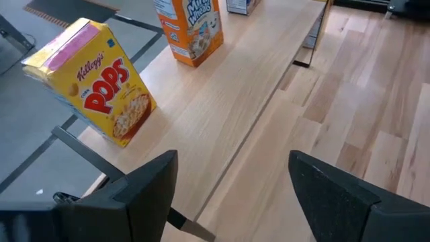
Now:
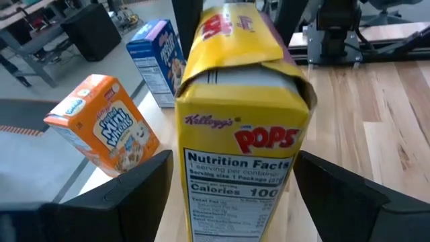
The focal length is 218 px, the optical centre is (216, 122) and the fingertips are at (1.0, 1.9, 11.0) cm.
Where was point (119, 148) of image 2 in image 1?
[195, 29]
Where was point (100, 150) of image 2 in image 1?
[182, 23]
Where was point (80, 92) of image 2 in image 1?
out of view
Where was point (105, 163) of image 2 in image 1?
[180, 39]
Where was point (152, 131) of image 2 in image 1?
[221, 27]
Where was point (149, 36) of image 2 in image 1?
out of view
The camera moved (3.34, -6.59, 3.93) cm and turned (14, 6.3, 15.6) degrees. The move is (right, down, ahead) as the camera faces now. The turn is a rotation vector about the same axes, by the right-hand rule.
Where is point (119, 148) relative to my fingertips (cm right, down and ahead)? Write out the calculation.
In image 1: (195, 29)
Lens distortion: small
With the camera's turn undone = (195, 29) rotated by (-14, -6.3, -15.6) degrees = (156, 97)
Disparity in y = 97 - 148 = -51 px
Pixels from centre = 97 - 122 = -25 px
Depth = (focal length * move down - pixels from centre * move ahead) / disparity = (218 * (-6.59) - (-25) * 3.93) / (-51) = (-1436.62 - (-98.25)) / (-51) = -1338.37 / (-51) = 26.2 cm
Right of the camera = (x - centre x) * depth / focal length = (119 - 216) * 26.2 / 218 = -11.7 cm
Down from the camera = (y - centre y) * depth / focal length = (148 - 122) * 26.2 / 218 = 3.1 cm
Offset = (right, down, depth) - fingertips = (-11.7, 3.1, 26.2) - (1.0, 1.9, 11.0) = (-12.7, 1.2, 15.2) cm
Between the fingers? no
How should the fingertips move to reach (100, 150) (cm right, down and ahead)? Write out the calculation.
In image 1: (182, 23)
Lens distortion: small
With the camera's turn undone = (182, 23) rotated by (-14, -6.3, -15.6) degrees = (143, 95)
Disparity in y = 95 - 150 = -55 px
Pixels from centre = 95 - 122 = -27 px
Depth = (focal length * move down - pixels from centre * move ahead) / disparity = (218 * (-6.59) - (-27) * 3.93) / (-55) = (-1436.62 - (-106.11)) / (-55) = -1330.51 / (-55) = 24.2 cm
Right of the camera = (x - centre x) * depth / focal length = (100 - 216) * 24.2 / 218 = -12.9 cm
Down from the camera = (y - centre y) * depth / focal length = (150 - 122) * 24.2 / 218 = 3.1 cm
Offset = (right, down, depth) - fingertips = (-12.9, 3.1, 24.2) - (1.0, 1.9, 11.0) = (-13.9, 1.2, 13.2) cm
Between the fingers? no
